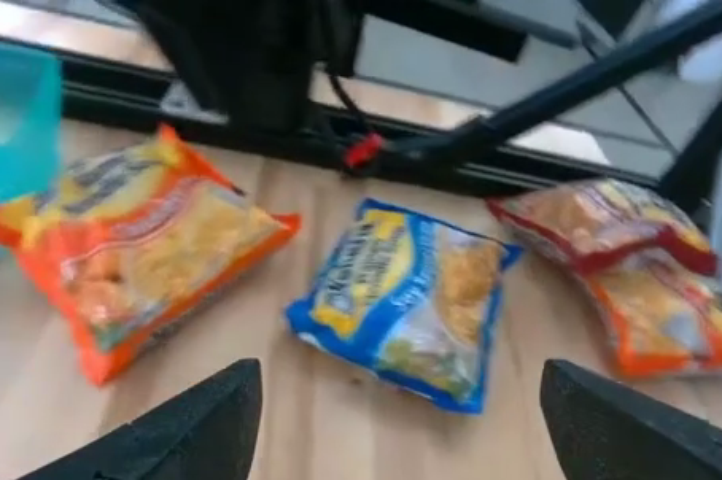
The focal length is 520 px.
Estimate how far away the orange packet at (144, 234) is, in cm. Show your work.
True size ≈ 10.3 cm
Endpoints: (86, 158), (199, 306)
Size in the image = √((199 - 86)² + (306 - 158)²) = 186 px
Depth = focal length × true size / size in the image = 520 × 10.3 / 186 = 28.8 cm
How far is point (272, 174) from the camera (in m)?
0.40
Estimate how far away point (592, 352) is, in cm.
34.2
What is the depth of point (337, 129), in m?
0.44
